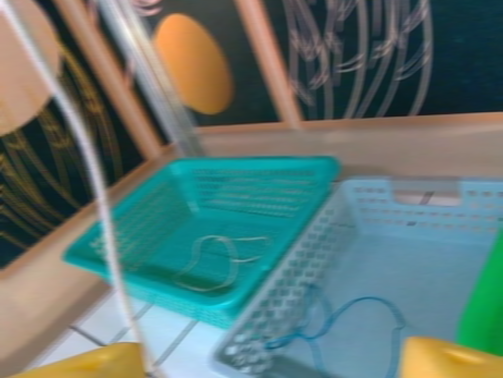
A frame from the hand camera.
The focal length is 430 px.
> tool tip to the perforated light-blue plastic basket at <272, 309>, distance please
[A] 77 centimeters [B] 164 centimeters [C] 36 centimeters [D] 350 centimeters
[C]
